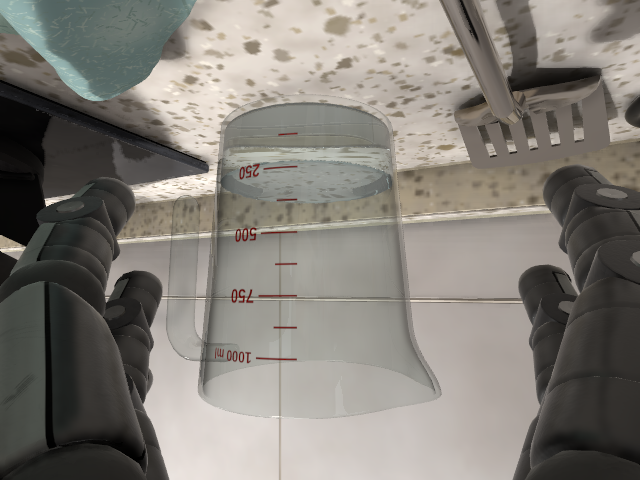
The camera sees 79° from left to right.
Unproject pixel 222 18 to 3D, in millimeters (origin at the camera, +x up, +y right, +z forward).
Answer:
(75, -33, 132)

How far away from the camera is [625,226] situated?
0.270ft

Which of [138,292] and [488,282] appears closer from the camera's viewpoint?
[138,292]

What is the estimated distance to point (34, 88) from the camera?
7.02 inches

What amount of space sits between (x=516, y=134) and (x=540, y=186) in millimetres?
75

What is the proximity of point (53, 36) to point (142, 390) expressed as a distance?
94 millimetres

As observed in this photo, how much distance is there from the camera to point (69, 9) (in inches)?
3.68

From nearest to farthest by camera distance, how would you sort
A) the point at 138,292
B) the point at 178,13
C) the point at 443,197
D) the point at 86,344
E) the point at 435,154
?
1. the point at 86,344
2. the point at 178,13
3. the point at 138,292
4. the point at 435,154
5. the point at 443,197

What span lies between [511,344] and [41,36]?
308 mm

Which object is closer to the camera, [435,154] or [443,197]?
[435,154]

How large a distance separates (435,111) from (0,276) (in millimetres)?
237

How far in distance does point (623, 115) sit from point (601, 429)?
0.775 feet

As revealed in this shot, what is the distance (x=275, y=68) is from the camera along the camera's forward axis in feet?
0.537

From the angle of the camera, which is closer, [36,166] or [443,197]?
[36,166]

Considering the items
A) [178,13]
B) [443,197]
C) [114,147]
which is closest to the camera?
[178,13]

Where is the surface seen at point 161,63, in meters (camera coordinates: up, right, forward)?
(0.072, -0.065, 0.159)

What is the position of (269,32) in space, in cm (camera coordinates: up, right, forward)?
(7.5, -1.8, 14.0)

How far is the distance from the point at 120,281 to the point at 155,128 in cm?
11.9

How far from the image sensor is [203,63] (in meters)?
0.160

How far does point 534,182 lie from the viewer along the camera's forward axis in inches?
10.78

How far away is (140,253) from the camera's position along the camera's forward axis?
45.3 centimetres

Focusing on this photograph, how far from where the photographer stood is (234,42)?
5.74 inches

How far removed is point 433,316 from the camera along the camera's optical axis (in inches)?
12.18
